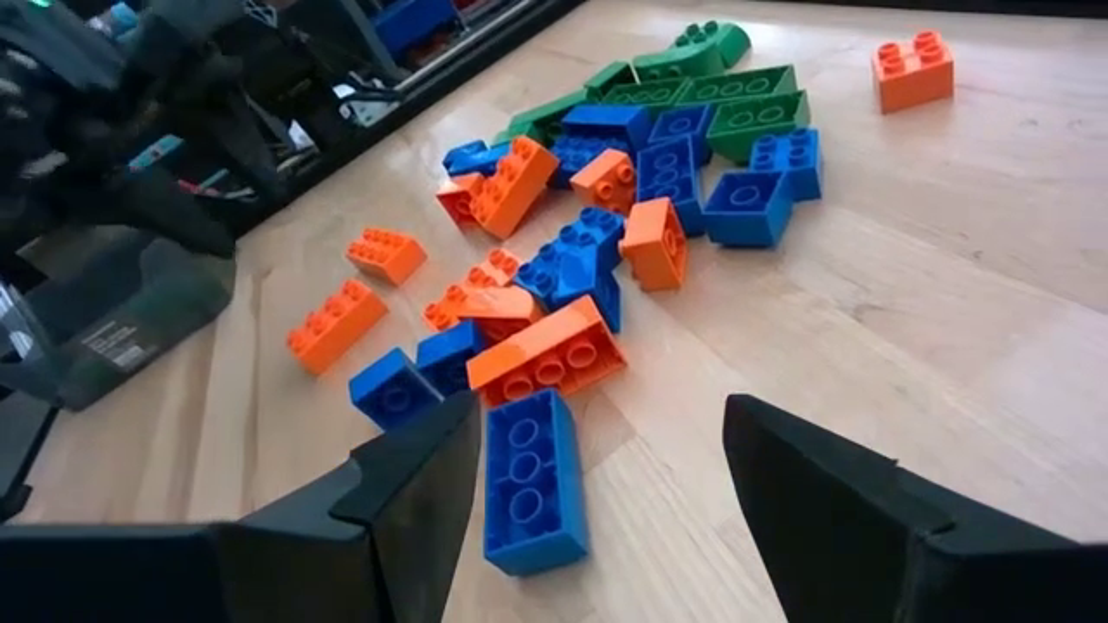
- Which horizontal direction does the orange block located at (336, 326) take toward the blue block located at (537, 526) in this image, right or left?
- Right
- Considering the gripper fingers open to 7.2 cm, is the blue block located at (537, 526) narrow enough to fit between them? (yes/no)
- Yes
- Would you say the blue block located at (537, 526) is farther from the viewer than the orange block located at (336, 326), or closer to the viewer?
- Closer
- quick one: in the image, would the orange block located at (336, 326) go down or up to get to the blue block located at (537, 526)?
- Down
